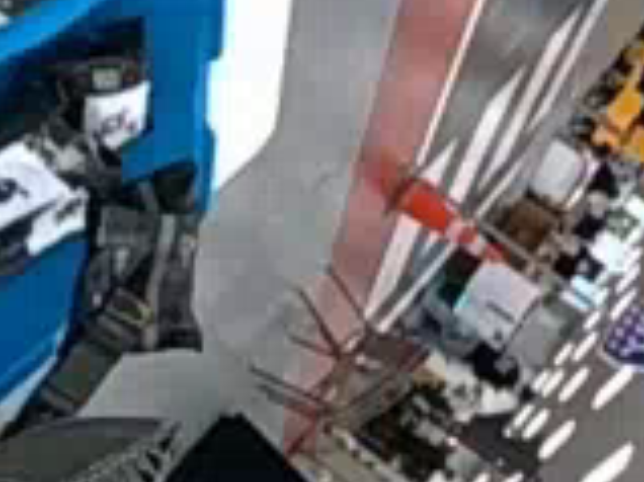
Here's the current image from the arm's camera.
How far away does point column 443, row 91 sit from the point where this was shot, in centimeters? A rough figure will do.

474

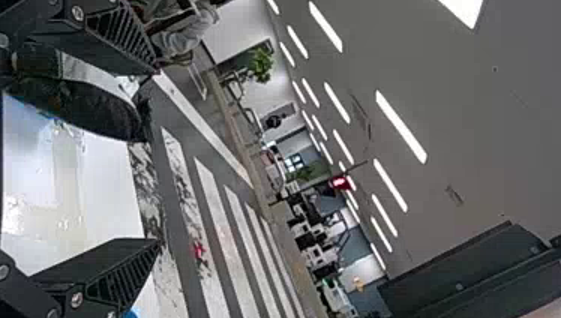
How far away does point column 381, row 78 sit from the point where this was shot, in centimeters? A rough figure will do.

451

